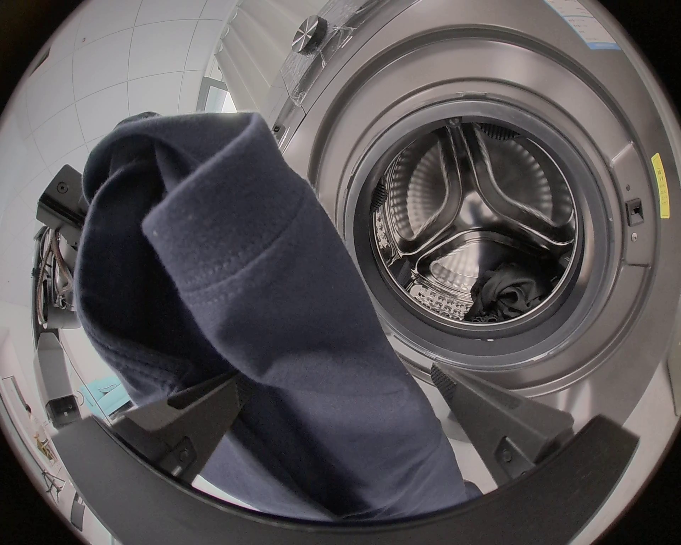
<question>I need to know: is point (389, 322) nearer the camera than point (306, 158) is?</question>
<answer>No</answer>
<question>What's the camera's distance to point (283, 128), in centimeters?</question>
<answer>Around 23.4 cm</answer>
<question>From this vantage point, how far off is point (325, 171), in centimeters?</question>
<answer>Around 23.9 cm</answer>
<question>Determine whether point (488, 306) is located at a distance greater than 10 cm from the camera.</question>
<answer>Yes</answer>
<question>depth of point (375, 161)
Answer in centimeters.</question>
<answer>Around 18.3 cm</answer>
